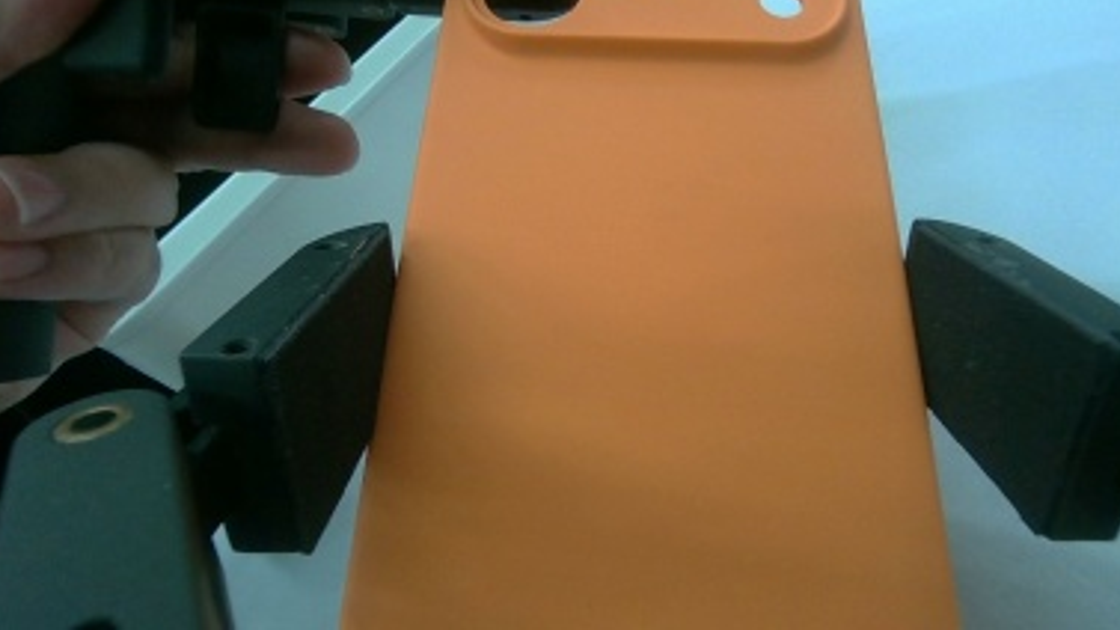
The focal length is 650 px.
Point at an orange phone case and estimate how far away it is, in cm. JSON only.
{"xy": [652, 468], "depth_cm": 7.5}
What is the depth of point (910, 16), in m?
0.256
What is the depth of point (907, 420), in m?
0.077
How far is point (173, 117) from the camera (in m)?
0.144
